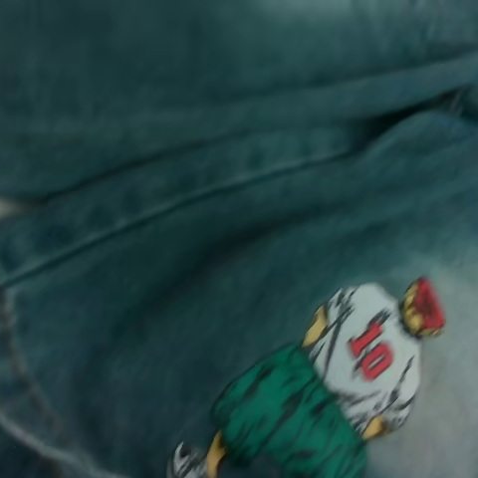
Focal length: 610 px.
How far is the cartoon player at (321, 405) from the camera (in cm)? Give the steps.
True span ~ 5.0 cm
Edges: (275, 352), (365, 457)
Apparent span = sqrt((365 - 275)**2 + (457 - 352)**2) = 138 px
Distance from the camera = focal length * true span / apparent span = 610 * 5.0 / 138 = 22.1 cm
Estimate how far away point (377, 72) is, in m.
0.292
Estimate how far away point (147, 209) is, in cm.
19.6
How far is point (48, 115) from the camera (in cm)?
19.5
